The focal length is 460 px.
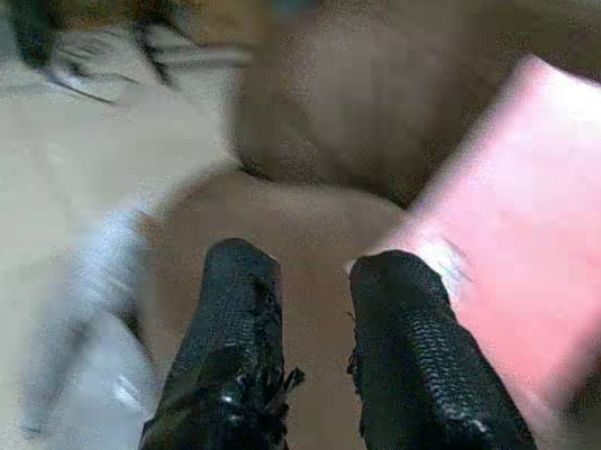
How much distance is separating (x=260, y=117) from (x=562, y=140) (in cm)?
43.2

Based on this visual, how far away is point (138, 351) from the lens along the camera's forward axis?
55.8 cm

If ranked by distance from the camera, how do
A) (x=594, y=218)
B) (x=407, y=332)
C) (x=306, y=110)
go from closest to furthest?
(x=407, y=332)
(x=594, y=218)
(x=306, y=110)

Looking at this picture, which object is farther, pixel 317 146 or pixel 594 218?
pixel 317 146

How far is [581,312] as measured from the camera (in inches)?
20.30

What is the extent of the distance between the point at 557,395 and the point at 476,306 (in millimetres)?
133

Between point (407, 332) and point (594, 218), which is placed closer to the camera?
point (407, 332)

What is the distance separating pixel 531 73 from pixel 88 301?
0.67 metres

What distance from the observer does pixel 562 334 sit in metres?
0.52

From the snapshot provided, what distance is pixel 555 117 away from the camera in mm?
569

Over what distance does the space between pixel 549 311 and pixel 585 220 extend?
0.357 ft

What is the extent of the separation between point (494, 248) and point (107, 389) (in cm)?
47.8

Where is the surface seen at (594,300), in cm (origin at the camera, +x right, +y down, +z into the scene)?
(32.3, 8.3, 51.4)

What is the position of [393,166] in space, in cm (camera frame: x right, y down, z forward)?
(16.5, -10.3, 81.9)

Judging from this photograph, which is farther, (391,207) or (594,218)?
(391,207)

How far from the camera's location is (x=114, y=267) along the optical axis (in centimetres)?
64.9

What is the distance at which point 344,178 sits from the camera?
2.783 feet

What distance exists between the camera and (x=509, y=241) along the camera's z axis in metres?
0.54

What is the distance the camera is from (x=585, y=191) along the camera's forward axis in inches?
20.64

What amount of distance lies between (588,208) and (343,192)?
1.321ft

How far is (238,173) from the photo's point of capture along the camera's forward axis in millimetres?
824

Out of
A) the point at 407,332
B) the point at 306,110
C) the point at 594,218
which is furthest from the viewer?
the point at 306,110

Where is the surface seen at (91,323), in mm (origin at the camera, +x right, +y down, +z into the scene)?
(-274, 130, 586)
